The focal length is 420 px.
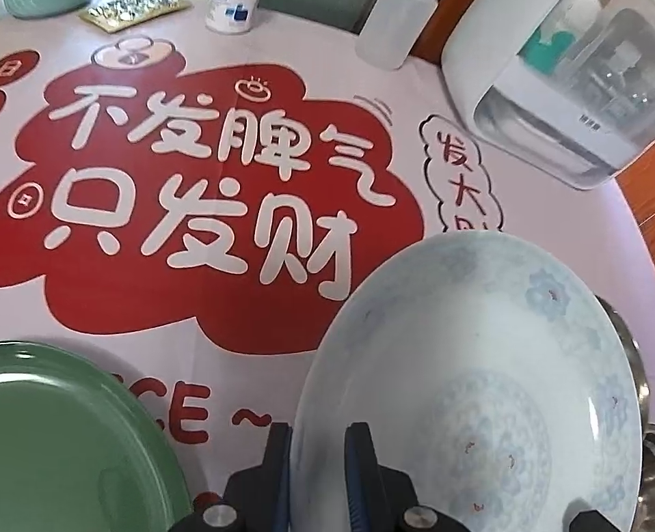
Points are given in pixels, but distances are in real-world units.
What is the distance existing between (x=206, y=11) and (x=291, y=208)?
30.7cm

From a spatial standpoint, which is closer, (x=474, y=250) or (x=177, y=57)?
(x=474, y=250)

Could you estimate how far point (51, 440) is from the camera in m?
0.156

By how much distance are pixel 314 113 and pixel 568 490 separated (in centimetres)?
34.0

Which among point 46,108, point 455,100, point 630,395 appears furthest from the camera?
point 455,100

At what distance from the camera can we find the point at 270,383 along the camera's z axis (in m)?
0.222

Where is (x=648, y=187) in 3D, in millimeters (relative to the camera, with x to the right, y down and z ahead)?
(1563, -457, 1599)

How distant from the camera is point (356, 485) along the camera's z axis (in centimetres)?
8.8

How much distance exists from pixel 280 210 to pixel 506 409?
0.639ft

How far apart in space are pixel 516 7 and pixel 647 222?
1.850 m

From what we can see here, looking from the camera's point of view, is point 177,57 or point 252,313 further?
point 177,57

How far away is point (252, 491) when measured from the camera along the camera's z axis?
0.081 m

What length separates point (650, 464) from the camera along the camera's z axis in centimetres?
26.3

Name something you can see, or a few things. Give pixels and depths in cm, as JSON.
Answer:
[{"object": "white patterned plate", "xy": [474, 360], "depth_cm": 15.6}, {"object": "tabletop", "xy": [178, 39], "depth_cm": 36.2}]

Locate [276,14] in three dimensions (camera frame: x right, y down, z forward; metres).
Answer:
(-0.059, -0.318, 0.454)

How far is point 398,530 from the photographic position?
6.9cm

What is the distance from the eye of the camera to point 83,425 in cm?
16.5

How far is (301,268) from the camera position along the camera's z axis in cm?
26.8
